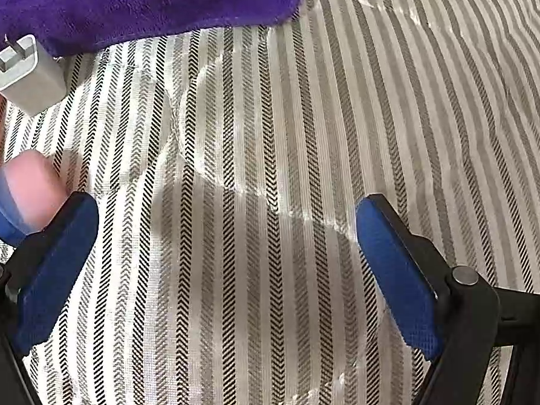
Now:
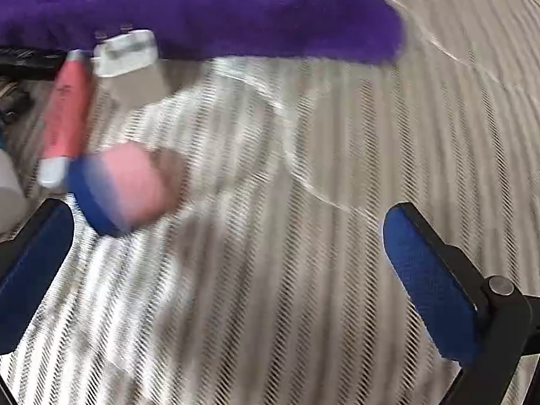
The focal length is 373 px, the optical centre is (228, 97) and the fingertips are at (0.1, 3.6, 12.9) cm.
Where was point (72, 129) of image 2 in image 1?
out of view
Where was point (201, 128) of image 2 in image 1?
[96, 123]
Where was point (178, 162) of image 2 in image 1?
[77, 163]
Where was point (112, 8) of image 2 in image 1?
[4, 19]
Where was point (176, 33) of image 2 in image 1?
[62, 30]
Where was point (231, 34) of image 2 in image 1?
[117, 21]
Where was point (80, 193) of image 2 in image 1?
out of view
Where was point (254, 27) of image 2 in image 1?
[138, 10]
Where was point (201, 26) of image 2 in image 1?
[85, 19]
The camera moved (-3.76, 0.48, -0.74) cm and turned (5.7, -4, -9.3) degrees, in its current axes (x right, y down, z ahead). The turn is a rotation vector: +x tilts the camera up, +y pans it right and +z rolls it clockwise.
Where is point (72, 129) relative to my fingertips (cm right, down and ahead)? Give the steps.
Match in image 1: out of view, so can't triangulate
Estimated depth: about 16.7 cm
Right of the camera: about -7.4 cm
Down from the camera: about 1.5 cm
Offset = (right, down, depth) - fingertips = (-7.4, 1.5, 16.7) - (0.1, 3.6, 12.9) = (-7.5, -2.1, 3.8) cm
Between the fingers? no
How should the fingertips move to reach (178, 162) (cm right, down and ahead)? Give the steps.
Match in image 1: (77, 163)
Lens distortion: too large to triangulate
Estimated depth: about 15.8 cm
Right of the camera = (x - centre x) * depth / focal length = (178 - 228) * 15.8 / 373 = -2.1 cm
Down from the camera = (y - centre y) * depth / focal length = (162 - 97) * 15.8 / 373 = 2.8 cm
Offset = (right, down, depth) - fingertips = (-2.1, 2.8, 15.8) - (0.1, 3.6, 12.9) = (-2.2, -0.8, 2.9) cm
Between the fingers? no
